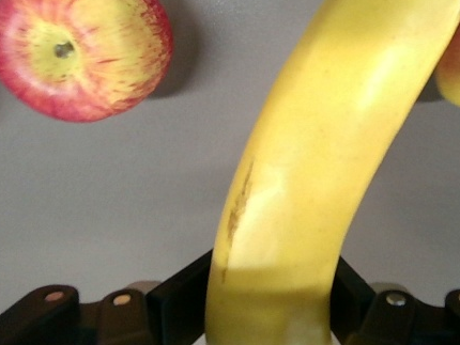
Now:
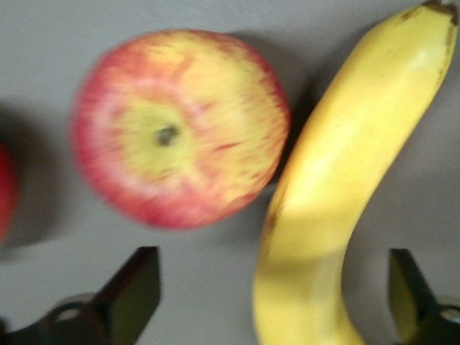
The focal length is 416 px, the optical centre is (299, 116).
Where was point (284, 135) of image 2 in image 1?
[161, 57]
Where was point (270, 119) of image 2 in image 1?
[146, 43]
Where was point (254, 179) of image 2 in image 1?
[131, 88]
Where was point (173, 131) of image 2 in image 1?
[69, 47]
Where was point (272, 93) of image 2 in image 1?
[151, 24]
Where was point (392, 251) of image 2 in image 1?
on the gripper
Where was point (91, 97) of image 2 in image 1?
[1, 15]
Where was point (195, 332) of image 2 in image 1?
[102, 211]
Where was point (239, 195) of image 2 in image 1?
[120, 99]
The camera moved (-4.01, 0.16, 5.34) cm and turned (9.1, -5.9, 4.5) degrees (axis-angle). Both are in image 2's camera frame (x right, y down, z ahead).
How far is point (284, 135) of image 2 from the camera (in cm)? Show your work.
In image 1: (161, 57)
Lens distortion: small
Without the rotation = (161, 57) rotated by (-9.1, 5.9, -4.5) degrees = (207, 133)
Parallax in x = 207 - 284 = -77 px
Pixels from centre = 207 - 299 = -92 px
Depth = (focal length * move right - pixels from centre * move ahead) / parallax = (416 * (-4.01) - (-92) * 5.34) / (-77) = (-1668.16 - (-491.28)) / (-77) = -1176.88 / (-77) = 15.3 cm
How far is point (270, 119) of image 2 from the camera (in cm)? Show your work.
In image 1: (146, 43)
Lens distortion: small
Without the rotation = (146, 43) rotated by (-9.1, 5.9, -4.5) degrees = (192, 121)
Parallax in x = 192 - 270 = -78 px
Pixels from centre = 192 - 299 = -107 px
Depth = (focal length * move right - pixels from centre * move ahead) / parallax = (416 * (-4.01) - (-107) * 5.34) / (-78) = (-1668.16 - (-571.38)) / (-78) = -1096.78 / (-78) = 14.1 cm
